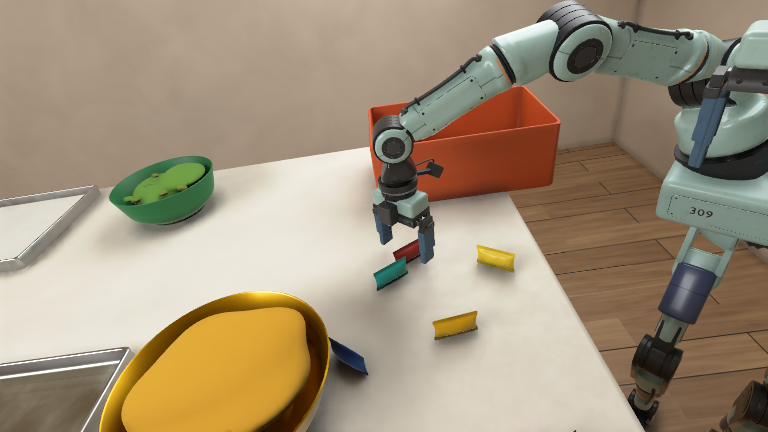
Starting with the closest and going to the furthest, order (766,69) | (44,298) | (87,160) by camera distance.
(766,69) < (44,298) < (87,160)

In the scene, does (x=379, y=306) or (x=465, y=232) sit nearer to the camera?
(x=379, y=306)

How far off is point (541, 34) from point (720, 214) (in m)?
0.49

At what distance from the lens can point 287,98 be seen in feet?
7.67

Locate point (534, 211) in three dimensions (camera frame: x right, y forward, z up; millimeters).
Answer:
(788, 2107, 24)

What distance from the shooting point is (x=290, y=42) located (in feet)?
7.12

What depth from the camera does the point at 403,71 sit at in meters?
2.28

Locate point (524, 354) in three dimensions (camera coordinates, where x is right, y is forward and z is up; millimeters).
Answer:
(208, 596, -205)

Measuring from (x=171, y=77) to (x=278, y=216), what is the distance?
1719mm

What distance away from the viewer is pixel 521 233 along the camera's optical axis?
2.697 feet

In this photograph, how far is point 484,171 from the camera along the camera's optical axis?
92.1 centimetres

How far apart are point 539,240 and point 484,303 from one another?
53.39 inches

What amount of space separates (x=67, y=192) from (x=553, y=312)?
143.3 centimetres

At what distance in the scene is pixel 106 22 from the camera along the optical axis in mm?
2076

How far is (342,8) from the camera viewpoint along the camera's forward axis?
6.848 ft

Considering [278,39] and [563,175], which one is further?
[563,175]

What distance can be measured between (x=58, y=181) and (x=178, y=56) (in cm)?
122.5

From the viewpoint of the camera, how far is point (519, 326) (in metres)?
0.64

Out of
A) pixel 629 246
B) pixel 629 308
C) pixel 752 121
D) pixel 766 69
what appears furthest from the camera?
pixel 629 246

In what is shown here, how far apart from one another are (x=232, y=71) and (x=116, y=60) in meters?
0.61

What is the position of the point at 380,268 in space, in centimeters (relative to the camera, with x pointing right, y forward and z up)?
(-0.7, 79.8, -10.4)

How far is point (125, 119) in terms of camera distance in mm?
2366

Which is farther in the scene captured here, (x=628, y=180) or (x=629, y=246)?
(x=628, y=180)
